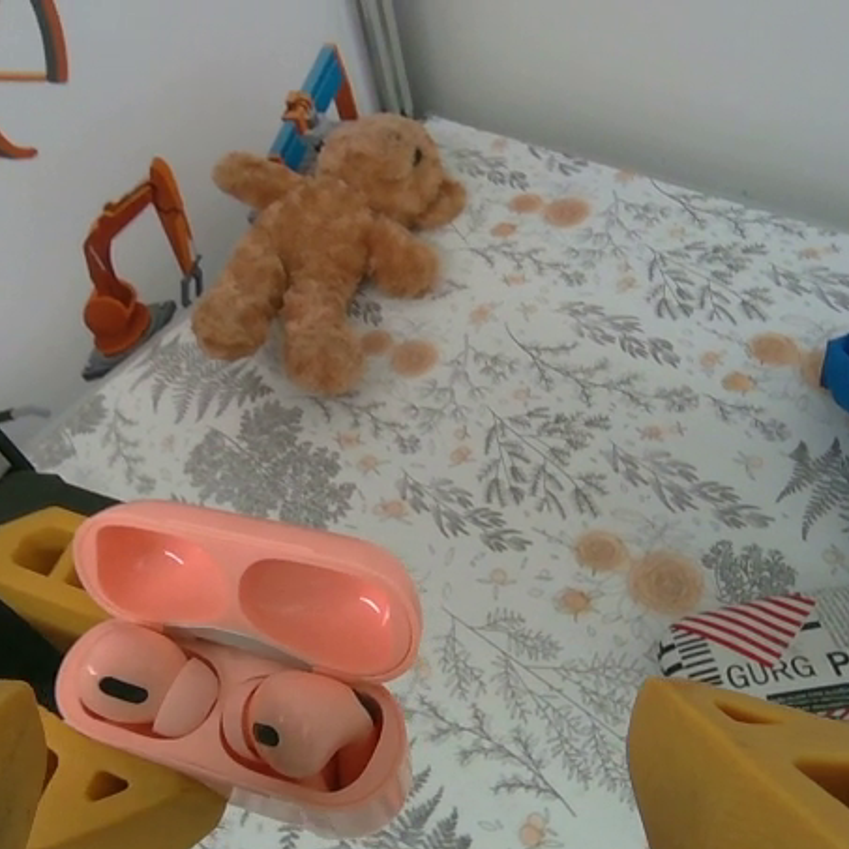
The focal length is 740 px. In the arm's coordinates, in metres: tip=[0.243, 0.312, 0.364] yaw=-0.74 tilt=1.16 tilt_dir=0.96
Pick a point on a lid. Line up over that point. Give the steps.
Lid: pixel (323, 598)
Spot straight below the gripper: (376, 763)
Error right in the picture ≈ -0.005 m
Error up in the picture ≈ 0.021 m
Picture right, in the arm's axes = (cos(yaw), sin(yaw)) = (cos(-0.74), sin(-0.74)) = (0.738, -0.674)
Picture up, in the arm's axes = (-sin(yaw), cos(yaw)) = (0.674, 0.738)
Move = error right · picture right + error up · picture up = -0.005 · (0.738, -0.674) + 0.021 · (0.674, 0.738) = (0.010, 0.019) m
Target = tip + move = (0.243, 0.312) + (0.010, 0.019) = (0.253, 0.331) m
Distance to move = √(0.010² + 0.019²) = 0.021 m
Lined up before moving (within 0.02 m)? 0.021 ≥ 0.02, so no
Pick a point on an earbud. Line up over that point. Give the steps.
Earbud: pixel (139, 679)
Spot straight below the gripper: (376, 763)
Error right in the picture ≈ -0.035 m
Error up in the picture ≈ 0.013 m
Picture right, in the arm's axes = (cos(yaw), sin(yaw)) = (cos(-0.74), sin(-0.74)) = (0.738, -0.674)
Picture up, in the arm's axes = (-sin(yaw), cos(yaw)) = (0.674, 0.738)
Move = error right · picture right + error up · picture up = -0.035 · (0.738, -0.674) + 0.013 · (0.674, 0.738) = (-0.017, 0.033) m
Target = tip + move = (0.243, 0.312) + (-0.017, 0.033) = (0.226, 0.345) m
Distance to move = √((-0.017)² + 0.033²) = 0.037 m
Lined up before moving (within 0.02 m)? 0.037 ≥ 0.02, so no
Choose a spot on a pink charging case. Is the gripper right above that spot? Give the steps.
Pink charging case: pixel (261, 598)
Spot straight below the gripper: (376, 763)
Error right in the picture ≈ -0.015 m
Error up in the picture ≈ 0.023 m
Picture right, in the arm's axes = (cos(yaw), sin(yaw)) = (cos(-0.74), sin(-0.74)) = (0.738, -0.674)
Picture up, in the arm's axes = (-sin(yaw), cos(yaw)) = (0.674, 0.738)
Move = error right · picture right + error up · picture up = -0.015 · (0.738, -0.674) + 0.023 · (0.674, 0.738) = (0.004, 0.027) m
Target = tip + move = (0.243, 0.312) + (0.004, 0.027) = (0.247, 0.339) m
Distance to move = √(0.004² + 0.027²) = 0.027 m
Lined up (within 0.02 m)? 0.027 ≥ 0.02, so no
